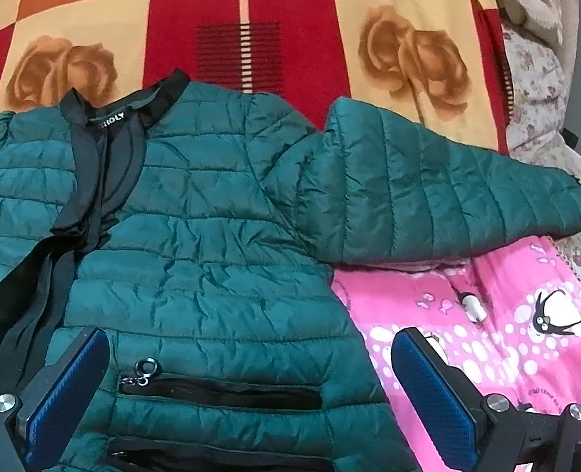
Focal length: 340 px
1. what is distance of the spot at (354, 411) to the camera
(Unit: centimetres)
17.0
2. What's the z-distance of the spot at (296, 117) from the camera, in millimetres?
379
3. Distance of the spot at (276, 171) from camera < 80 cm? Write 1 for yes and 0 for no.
1
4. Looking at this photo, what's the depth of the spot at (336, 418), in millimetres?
165
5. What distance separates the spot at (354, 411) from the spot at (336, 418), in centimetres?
1.2
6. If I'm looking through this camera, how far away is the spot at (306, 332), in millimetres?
212
